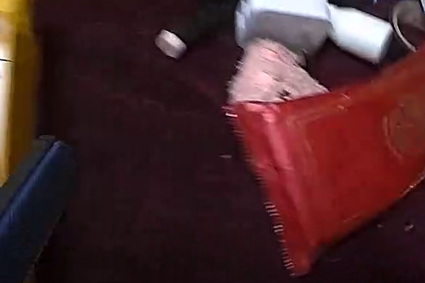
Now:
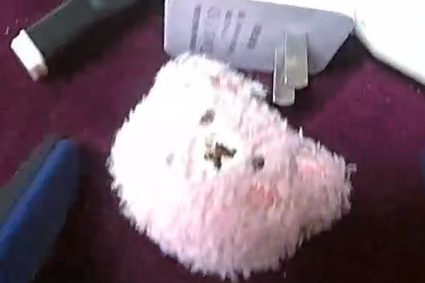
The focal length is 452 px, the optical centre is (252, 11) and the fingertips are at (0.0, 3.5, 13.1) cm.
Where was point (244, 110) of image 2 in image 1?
[290, 66]
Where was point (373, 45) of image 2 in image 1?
[338, 41]
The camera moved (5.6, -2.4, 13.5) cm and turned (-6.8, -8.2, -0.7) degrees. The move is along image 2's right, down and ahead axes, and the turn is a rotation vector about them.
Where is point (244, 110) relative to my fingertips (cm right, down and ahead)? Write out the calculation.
Same point in image 1: (290, 66)
Lens distortion: small
Without the rotation = (290, 66) rotated by (6.8, 8.2, 0.7) degrees = (356, 13)
Parallax in x = 356 − 244 = 112 px
Pixels from centre = 356 − 252 = 104 px
Depth = (focal length × move right − pixels from centre × move ahead) ÷ parallax = (452 × 5.6 − 104 × 13.5) ÷ 112 = (2531.2 − 1404) ÷ 112 = 1127.2 ÷ 112 = 10.1 cm
Right of the camera = (x − centre x) × depth ÷ focal length = (244 − 252) × 10.1 ÷ 452 = -0.2 cm
Down from the camera = (y − centre y) × depth ÷ focal length = (110 − 11) × 10.1 ÷ 452 = 2.2 cm
From the fingertips = (right, down, depth) − fingertips = (-0.2, 2.2, 10.1) − (0.0, 3.5, 13.1) = (-0.2, -1.3, -3.0) cm
Between the fingers? no
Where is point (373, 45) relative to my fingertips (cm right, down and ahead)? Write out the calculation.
Same point in image 1: (338, 41)
Lens distortion: small
Without the rotation = (338, 41) rotated by (6.8, 8.2, 0.7) degrees = (407, -11)
Parallax in y = -11 − 45 = -56 px
Pixels from centre = -11 − 11 = -22 px
Depth = (focal length × move down − pixels from centre × move ahead) ÷ parallax = (452 × (-2.4) − (-22) × 13.5) ÷ (-56) = (-1084.8 − (-297)) ÷ (-56) = -787.8 ÷ (-56) = 14.1 cm
Right of the camera ≈ 3.9 cm
Down from the camera ≈ 1.1 cm
From the fingertips = (right, down, depth) − fingertips = (3.9, 1.1, 14.1) − (0.0, 3.5, 13.1) = (3.9, -2.4, 1.0) cm
Between the fingers? no
